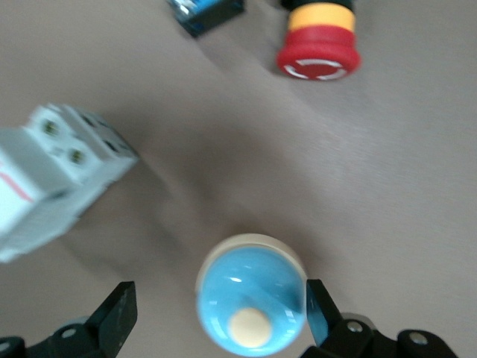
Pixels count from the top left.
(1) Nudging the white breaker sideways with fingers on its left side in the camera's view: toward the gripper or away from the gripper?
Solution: Toward the gripper.
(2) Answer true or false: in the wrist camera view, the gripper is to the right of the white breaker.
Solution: True.
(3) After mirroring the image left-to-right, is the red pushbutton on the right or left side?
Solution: Left.
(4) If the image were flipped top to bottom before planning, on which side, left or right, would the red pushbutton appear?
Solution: Right.
